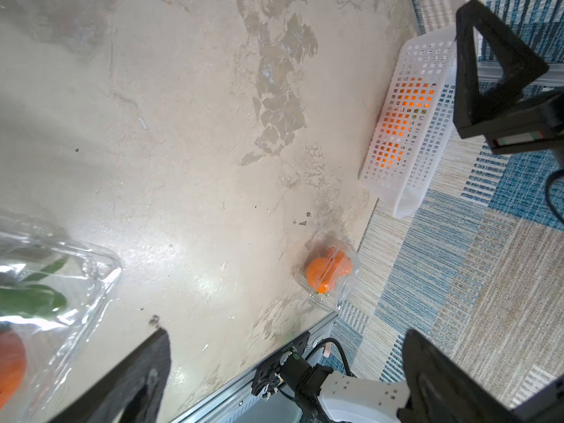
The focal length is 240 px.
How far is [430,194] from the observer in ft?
2.146

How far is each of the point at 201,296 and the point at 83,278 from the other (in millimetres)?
132

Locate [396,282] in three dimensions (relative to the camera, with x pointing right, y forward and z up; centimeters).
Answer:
(34.7, 71.1, -19.9)

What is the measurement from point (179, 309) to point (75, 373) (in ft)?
0.316

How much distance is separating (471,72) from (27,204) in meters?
0.333

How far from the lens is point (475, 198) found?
58.8 centimetres

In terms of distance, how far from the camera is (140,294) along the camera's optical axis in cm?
24.1

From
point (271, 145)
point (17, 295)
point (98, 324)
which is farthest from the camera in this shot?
point (271, 145)

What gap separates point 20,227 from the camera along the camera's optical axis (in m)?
0.158

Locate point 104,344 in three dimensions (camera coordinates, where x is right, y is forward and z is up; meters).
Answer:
(-0.169, 0.233, -0.119)

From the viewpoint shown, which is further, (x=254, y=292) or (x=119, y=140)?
(x=254, y=292)

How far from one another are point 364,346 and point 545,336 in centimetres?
43.7

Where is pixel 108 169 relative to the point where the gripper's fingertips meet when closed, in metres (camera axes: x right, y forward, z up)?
(-0.133, 0.084, 0.078)

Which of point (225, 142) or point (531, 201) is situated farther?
point (531, 201)

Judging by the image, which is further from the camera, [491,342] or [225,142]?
[491,342]

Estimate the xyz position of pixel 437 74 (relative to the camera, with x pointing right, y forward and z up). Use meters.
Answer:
(0.272, 0.399, 0.225)

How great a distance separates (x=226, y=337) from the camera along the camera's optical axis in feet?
1.244

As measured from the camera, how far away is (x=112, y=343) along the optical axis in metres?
0.239

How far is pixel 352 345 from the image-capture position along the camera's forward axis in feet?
2.634

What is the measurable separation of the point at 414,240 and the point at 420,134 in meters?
0.362

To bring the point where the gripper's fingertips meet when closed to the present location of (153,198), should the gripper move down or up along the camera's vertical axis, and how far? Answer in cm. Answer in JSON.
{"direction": "up", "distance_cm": 5.9}

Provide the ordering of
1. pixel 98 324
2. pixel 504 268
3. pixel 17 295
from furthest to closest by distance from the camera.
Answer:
1. pixel 504 268
2. pixel 98 324
3. pixel 17 295

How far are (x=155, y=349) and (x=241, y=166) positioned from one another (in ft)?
0.695

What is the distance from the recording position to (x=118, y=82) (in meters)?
0.163

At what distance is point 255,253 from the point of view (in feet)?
1.155

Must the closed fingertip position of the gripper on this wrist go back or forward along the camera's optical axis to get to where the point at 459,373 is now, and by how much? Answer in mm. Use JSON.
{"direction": "back", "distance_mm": 26}

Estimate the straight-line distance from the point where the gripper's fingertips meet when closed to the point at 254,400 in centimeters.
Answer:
55.9
